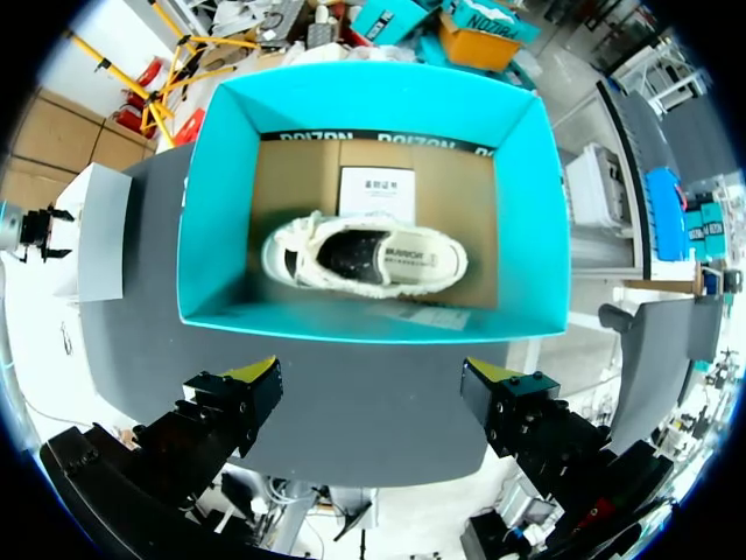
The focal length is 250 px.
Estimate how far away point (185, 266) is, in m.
0.201
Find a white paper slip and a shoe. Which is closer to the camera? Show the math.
White paper slip: pixel (368, 189), depth ≈ 34.6 cm
Shoe: pixel (371, 256), depth ≈ 25.7 cm
Comparison: 25.7 < 34.6
Answer: shoe
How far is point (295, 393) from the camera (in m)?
0.351
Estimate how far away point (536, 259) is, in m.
0.249
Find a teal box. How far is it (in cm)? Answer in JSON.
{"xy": [218, 296], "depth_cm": 26.4}
